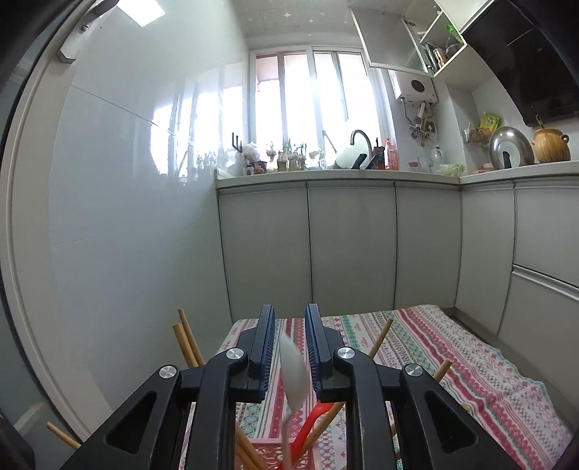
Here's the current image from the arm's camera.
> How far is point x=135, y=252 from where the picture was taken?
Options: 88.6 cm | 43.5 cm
43.5 cm
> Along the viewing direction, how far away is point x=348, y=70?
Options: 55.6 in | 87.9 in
55.6 in
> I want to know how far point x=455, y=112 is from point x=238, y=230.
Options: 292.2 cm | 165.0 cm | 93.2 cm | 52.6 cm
165.0 cm
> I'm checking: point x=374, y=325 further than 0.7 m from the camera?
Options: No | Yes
No
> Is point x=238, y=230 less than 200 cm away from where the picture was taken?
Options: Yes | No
Yes
